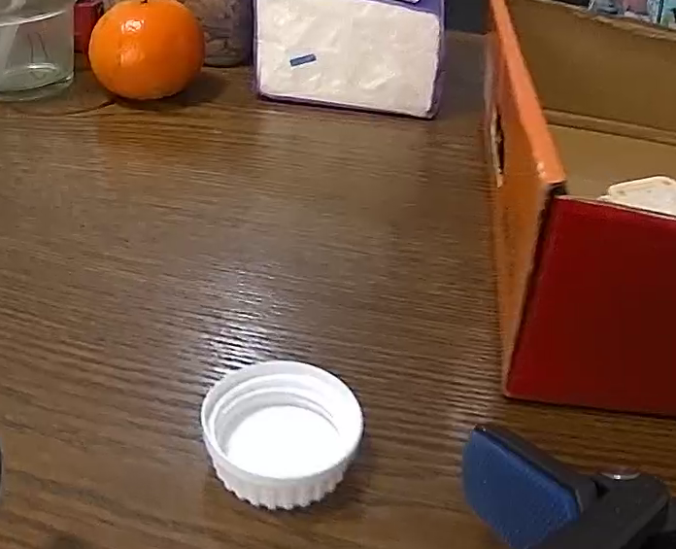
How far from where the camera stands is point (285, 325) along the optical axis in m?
0.242

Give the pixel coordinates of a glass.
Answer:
(10, 3)

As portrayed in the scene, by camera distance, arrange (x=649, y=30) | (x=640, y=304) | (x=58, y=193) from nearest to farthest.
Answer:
1. (x=640, y=304)
2. (x=58, y=193)
3. (x=649, y=30)

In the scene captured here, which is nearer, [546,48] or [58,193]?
[58,193]

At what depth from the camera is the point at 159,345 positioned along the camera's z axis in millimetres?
229

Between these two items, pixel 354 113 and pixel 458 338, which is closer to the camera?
pixel 458 338

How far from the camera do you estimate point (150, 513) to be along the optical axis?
17.6 centimetres

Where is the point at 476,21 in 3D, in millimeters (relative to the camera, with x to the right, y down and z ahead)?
(330, -574, 1587)

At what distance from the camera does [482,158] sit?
0.356 m

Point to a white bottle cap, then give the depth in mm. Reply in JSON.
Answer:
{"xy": [282, 447], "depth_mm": 186}

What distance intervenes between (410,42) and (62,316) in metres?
0.230

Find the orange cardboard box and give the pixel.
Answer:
(520,149)

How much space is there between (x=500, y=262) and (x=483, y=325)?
2.5cm

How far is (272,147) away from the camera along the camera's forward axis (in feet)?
1.146

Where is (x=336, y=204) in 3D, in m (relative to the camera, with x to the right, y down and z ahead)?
(0.000, -0.030, 0.309)

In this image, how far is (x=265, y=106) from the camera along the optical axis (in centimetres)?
39.2

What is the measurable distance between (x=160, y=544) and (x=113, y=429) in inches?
1.66

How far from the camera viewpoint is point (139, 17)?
366 millimetres

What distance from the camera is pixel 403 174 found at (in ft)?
1.102
